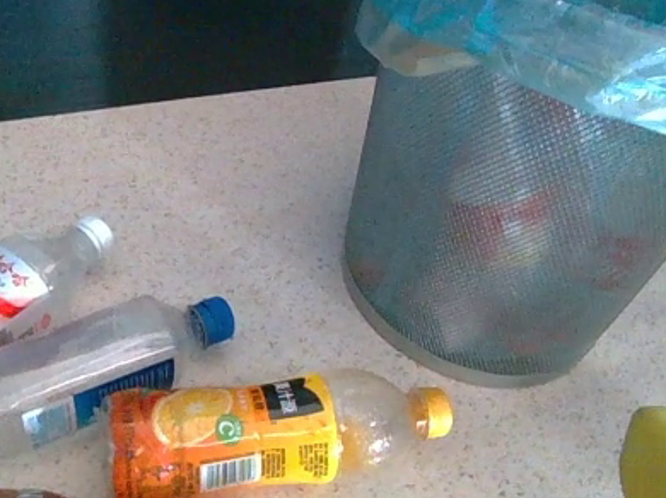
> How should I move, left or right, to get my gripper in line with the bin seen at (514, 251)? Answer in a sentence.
Compared with the jaws, the bin seen at (514, 251) is off to the right.
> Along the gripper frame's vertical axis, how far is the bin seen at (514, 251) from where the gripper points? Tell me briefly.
The gripper should go 129 millimetres down.
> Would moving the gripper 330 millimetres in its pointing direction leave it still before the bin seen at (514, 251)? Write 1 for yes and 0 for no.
0
